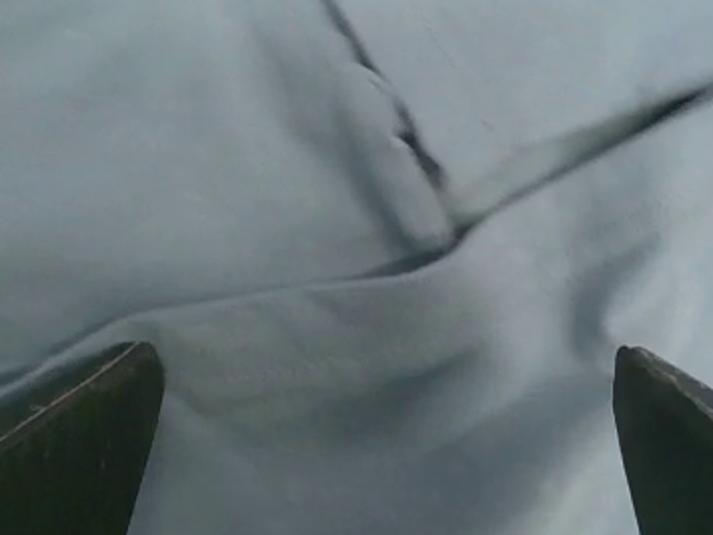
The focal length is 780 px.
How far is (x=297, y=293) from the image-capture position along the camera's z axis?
0.165 meters

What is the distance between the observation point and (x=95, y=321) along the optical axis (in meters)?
0.159

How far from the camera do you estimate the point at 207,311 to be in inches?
6.31

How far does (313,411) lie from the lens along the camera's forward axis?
16.9 cm

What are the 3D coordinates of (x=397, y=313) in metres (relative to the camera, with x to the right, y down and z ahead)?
(0.009, 0.010, 0.169)

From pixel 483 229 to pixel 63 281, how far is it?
8.9 cm

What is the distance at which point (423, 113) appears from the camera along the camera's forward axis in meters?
0.177

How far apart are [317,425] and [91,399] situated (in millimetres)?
59

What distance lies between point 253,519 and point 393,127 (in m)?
0.090

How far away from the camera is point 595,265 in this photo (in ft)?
0.620

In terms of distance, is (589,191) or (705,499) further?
(589,191)

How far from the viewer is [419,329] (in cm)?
17.2

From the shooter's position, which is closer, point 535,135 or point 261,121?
point 261,121

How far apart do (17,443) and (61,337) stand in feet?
0.194

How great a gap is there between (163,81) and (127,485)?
77mm

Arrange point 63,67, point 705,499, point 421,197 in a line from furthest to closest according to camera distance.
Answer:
point 421,197 > point 63,67 > point 705,499

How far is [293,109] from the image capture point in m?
0.168

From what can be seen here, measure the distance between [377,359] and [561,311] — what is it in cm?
4.9

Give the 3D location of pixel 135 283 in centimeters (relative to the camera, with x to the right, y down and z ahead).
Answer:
(-4.4, 0.3, 16.0)

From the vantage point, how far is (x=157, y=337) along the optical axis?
158 millimetres

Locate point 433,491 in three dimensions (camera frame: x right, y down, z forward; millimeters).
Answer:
(18, 51, 180)

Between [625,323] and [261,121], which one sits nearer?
[261,121]

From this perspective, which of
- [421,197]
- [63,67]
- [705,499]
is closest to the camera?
[705,499]
